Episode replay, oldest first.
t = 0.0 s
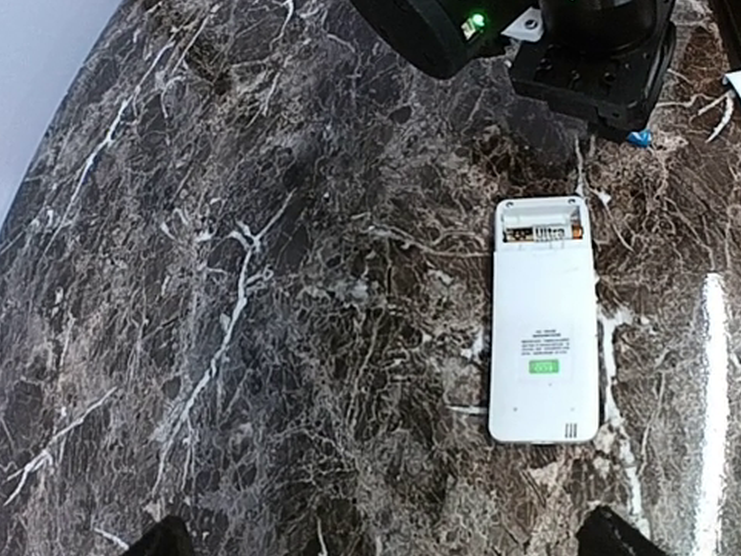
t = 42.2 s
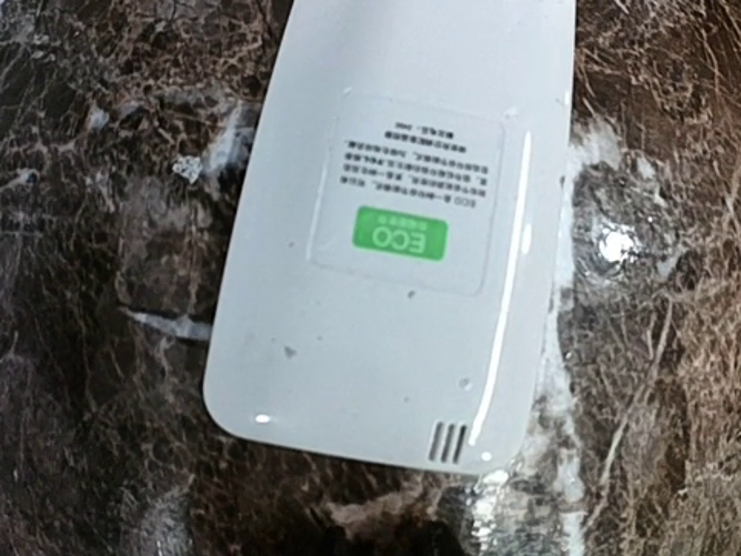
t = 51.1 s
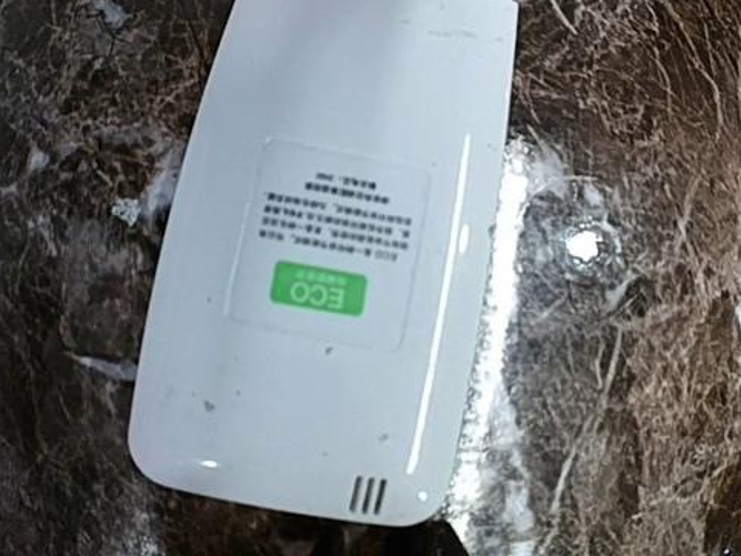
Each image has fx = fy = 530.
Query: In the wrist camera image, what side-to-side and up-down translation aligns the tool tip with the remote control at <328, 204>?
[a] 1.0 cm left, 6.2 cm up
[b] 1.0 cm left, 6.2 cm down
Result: a
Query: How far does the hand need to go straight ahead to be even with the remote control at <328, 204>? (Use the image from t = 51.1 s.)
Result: 1.8 cm
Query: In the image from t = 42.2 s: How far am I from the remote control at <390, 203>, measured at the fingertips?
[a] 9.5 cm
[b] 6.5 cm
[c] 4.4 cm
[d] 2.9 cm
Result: b
